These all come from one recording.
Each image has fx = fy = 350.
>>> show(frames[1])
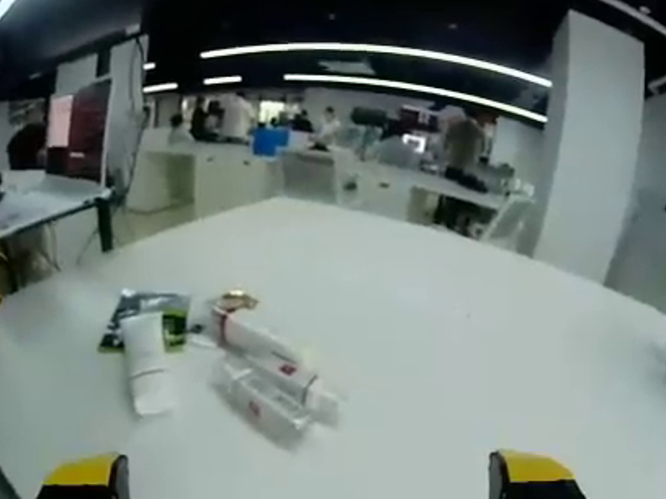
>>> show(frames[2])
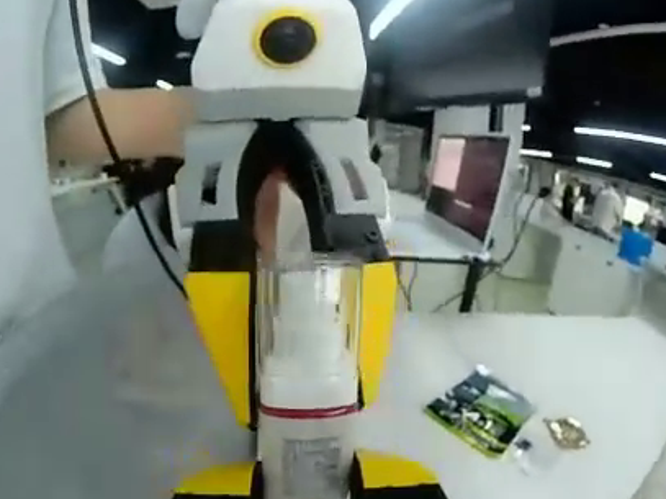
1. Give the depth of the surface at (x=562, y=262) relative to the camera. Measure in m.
2.584
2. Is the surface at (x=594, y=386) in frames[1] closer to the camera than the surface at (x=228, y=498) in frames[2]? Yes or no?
No.
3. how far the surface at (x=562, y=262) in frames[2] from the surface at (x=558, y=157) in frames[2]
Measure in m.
2.415
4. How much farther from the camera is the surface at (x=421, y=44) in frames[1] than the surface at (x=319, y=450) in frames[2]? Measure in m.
3.989
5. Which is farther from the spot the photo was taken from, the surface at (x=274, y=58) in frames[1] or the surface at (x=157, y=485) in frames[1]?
surface at (x=274, y=58) in frames[1]
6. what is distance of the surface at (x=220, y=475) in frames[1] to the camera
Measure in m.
0.230
